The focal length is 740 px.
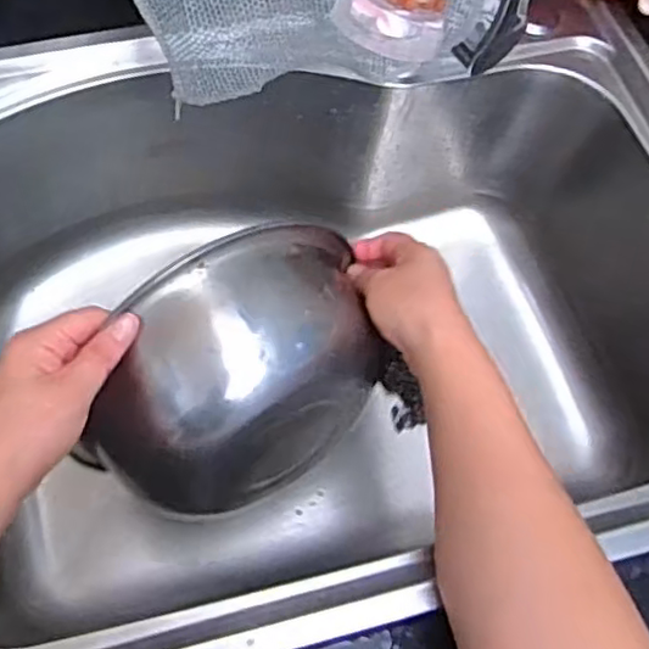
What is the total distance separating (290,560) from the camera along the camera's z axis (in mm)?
578

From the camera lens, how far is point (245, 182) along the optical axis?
2.125ft

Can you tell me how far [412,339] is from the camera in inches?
16.90

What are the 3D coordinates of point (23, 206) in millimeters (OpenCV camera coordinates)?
(-239, -93, 558)

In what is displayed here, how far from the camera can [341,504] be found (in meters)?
0.615

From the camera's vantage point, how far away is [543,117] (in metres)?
0.581

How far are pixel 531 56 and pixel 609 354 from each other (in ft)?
0.775

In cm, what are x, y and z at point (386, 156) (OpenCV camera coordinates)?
(4.7, -13.9, 62.0)

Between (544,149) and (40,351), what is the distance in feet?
1.370

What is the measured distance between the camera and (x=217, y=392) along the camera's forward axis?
0.431m

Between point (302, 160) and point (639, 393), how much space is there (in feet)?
1.050

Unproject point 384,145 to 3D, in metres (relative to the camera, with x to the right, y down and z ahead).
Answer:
(0.045, -0.146, 0.611)

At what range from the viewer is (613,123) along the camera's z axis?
55.5 centimetres

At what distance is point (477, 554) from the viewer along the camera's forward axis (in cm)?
34.7

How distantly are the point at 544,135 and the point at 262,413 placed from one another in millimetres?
329

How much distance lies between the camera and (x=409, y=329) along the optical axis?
43.4 cm
